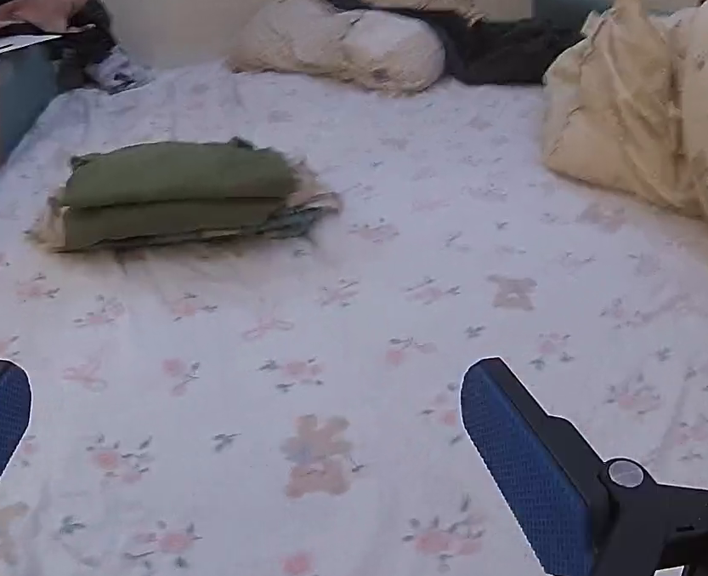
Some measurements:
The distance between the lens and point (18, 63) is 33.1 inches.
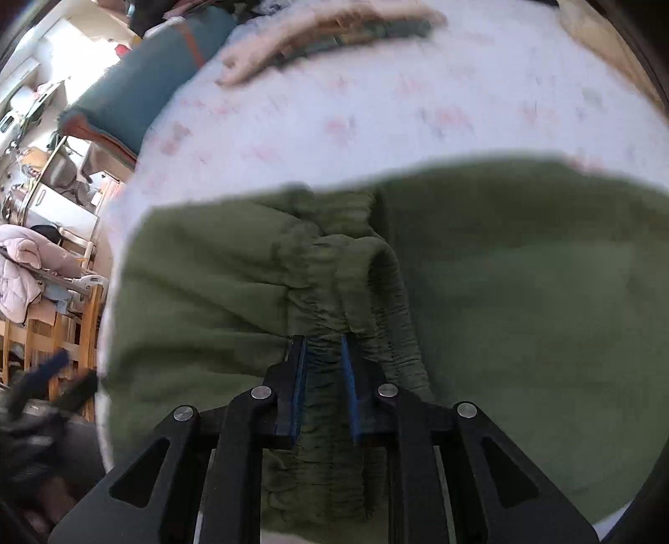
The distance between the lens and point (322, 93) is 9.5 inches.
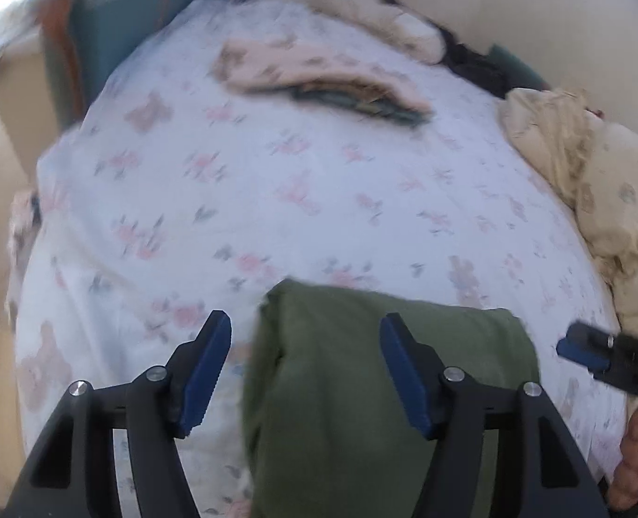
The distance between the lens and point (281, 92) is 15.0 inches.
